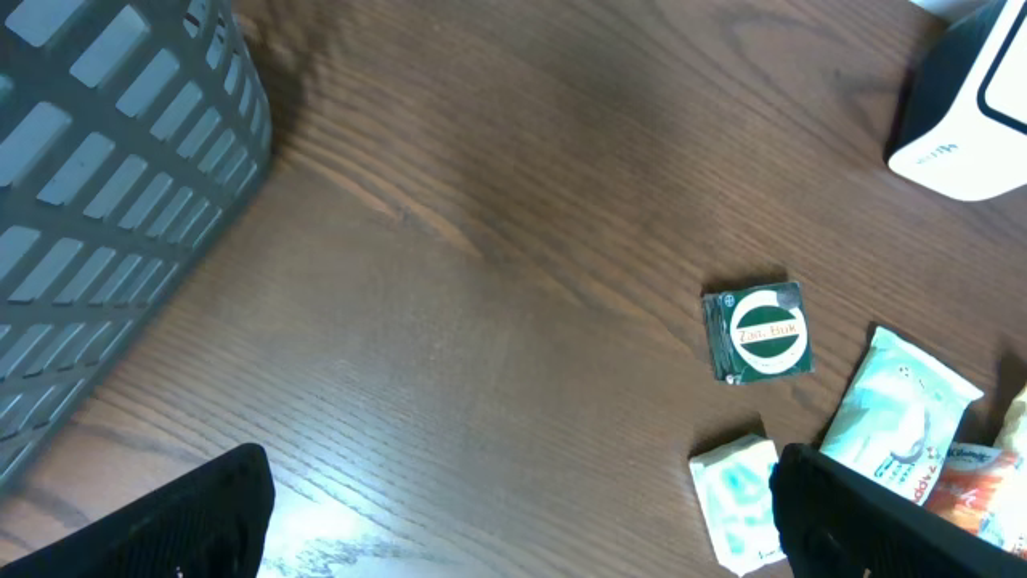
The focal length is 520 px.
If the gripper is at the image centre, which way, left or right, must it move in the image to get away from the grey slatted basket located at x=137, y=109?

right

Does the green packet located at x=758, y=329 fall inside the right half of the frame?

yes

